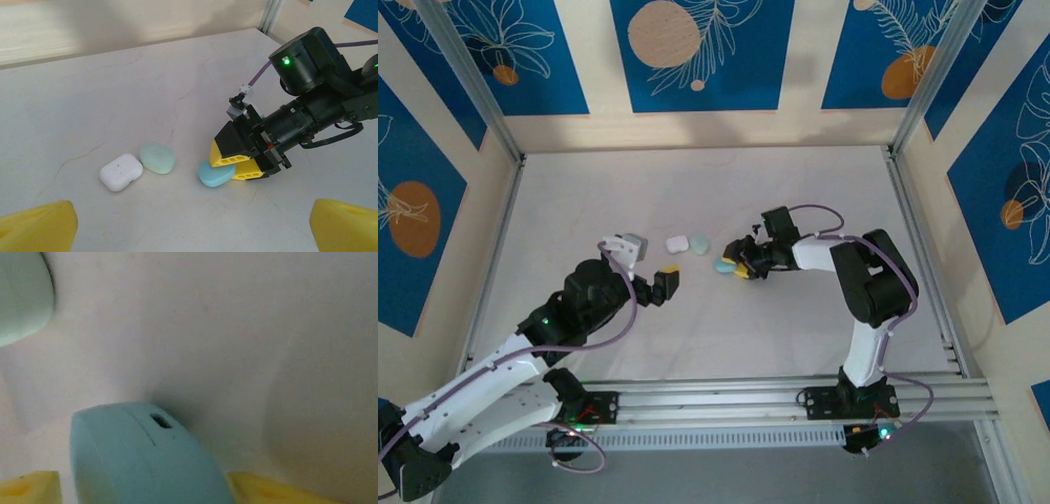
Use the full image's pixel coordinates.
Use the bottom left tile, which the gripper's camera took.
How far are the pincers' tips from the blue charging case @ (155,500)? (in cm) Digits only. 2.6
